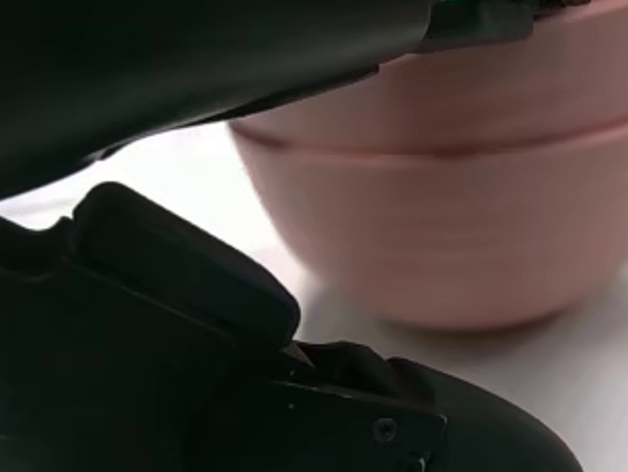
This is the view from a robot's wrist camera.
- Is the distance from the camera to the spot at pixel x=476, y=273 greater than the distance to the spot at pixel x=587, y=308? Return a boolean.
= False
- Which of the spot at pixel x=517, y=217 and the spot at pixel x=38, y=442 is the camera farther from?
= spot at pixel x=517, y=217
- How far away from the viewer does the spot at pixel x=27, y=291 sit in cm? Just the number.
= 8.9
